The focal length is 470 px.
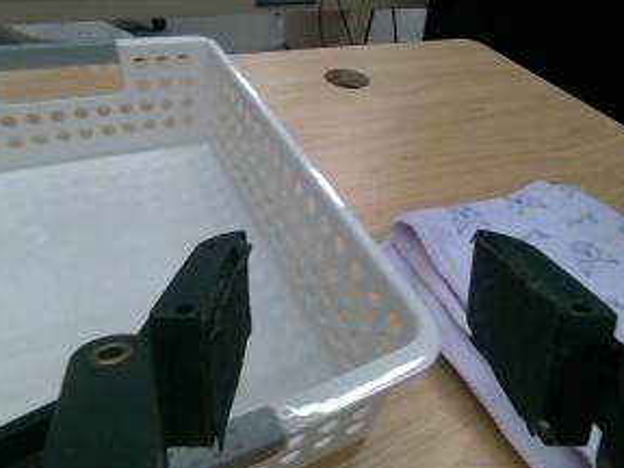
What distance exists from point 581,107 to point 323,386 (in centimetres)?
51.5

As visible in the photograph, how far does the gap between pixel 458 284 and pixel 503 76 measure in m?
0.41

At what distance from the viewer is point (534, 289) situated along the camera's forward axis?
7.9 centimetres

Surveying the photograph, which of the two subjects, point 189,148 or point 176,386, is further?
point 189,148

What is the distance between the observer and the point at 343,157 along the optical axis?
39.1cm

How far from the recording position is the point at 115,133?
34.6 cm

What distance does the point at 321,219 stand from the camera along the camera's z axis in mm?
220

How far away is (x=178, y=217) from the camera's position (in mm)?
312

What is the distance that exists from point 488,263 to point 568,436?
0.03m

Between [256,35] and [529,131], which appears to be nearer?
[529,131]

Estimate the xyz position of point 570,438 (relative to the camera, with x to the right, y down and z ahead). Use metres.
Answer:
(0.042, 0.033, 0.076)

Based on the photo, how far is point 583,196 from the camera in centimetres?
34.0

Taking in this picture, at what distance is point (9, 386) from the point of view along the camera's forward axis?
21.4cm

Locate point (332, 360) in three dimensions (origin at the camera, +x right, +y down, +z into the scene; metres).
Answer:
(0.010, 0.064, 0.236)

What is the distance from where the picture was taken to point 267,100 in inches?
17.89

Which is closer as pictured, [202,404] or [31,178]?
[202,404]

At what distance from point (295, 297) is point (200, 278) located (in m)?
0.19
